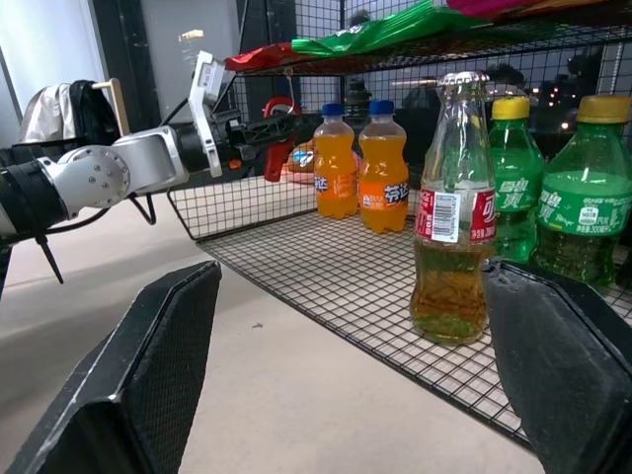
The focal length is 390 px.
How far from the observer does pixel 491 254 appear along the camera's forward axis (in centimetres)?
25.9

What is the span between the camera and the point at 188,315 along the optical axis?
0.256 ft

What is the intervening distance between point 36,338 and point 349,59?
34.6 centimetres

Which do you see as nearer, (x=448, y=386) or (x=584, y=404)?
(x=584, y=404)

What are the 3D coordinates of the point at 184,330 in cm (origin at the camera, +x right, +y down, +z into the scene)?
(-2.5, 1.9, 7.5)

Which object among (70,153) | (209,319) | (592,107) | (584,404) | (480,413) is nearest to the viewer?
(584,404)

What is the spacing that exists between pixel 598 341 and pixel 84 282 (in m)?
0.44

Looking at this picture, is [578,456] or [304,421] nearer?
[578,456]

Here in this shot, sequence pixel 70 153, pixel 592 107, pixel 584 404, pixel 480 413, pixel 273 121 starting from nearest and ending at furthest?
pixel 584 404, pixel 480 413, pixel 592 107, pixel 70 153, pixel 273 121

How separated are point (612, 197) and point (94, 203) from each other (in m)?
0.41

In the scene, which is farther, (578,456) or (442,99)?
(442,99)

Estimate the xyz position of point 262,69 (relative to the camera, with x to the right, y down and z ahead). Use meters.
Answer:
(-0.051, -0.171, 0.401)

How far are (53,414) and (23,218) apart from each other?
1.017 ft

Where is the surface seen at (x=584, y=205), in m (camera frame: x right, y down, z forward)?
(0.199, -0.021, 0.280)

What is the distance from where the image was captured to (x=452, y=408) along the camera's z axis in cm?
21.9

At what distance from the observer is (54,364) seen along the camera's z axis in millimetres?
276

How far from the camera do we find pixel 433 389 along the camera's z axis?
23.5cm

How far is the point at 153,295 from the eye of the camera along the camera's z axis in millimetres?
76

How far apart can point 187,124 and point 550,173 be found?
33.1cm

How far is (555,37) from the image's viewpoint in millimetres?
295

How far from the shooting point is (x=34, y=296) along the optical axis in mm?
373

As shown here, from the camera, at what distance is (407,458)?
18.9 cm

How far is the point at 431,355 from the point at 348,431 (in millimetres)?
88
